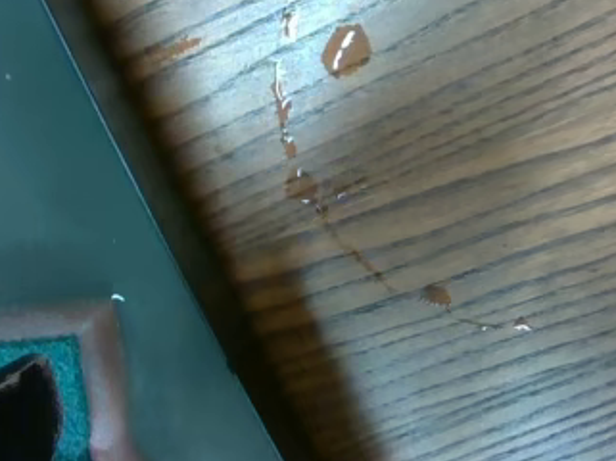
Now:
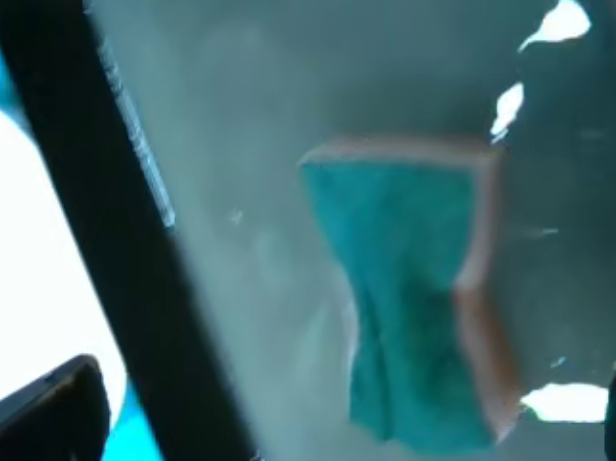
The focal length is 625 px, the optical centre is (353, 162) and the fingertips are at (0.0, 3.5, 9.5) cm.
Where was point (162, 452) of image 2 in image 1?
out of view
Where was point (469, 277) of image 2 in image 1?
[101, 437]
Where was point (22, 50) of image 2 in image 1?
out of view
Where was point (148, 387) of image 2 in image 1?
out of view
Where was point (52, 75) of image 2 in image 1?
out of view
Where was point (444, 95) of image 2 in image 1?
[43, 263]
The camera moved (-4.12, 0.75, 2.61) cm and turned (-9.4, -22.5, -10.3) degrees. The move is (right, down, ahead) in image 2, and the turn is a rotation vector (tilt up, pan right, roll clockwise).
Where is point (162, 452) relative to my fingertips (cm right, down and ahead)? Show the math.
Match in image 1: out of view, so can't triangulate
Depth by eye: about 22.9 cm
Right of the camera = (x - centre x) * depth / focal length = (162 - 353) * 22.9 / 625 = -7.0 cm
Down from the camera = (y - centre y) * depth / focal length = (452 - 162) * 22.9 / 625 = 10.6 cm
Offset = (right, down, depth) - fingertips = (-7.0, 10.6, 22.9) - (0.0, 3.5, 9.5) = (-7.0, 7.1, 13.4) cm
Between the fingers? no
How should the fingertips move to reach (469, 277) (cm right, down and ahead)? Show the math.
Match in image 1: (101, 437)
Lens distortion: small
Without the rotation = (101, 437) rotated by (9.4, 22.5, 10.3) degrees = (334, 283)
Disparity in x = 334 - 469 = -135 px
Pixels from centre = 334 - 353 = -19 px
Depth = (focal length * move right - pixels from centre * move ahead) / disparity = (625 * (-4.12) - (-19) * 2.61) / (-135) = (-2575 - (-49.59)) / (-135) = -2525.41 / (-135) = 18.7 cm
Right of the camera = (x - centre x) * depth / focal length = (469 - 353) * 18.7 / 625 = 3.5 cm
Down from the camera = (y - centre y) * depth / focal length = (277 - 162) * 18.7 / 625 = 3.4 cm
Offset = (right, down, depth) - fingertips = (3.5, 3.4, 18.7) - (0.0, 3.5, 9.5) = (3.5, -0.1, 9.2) cm
Between the fingers? no
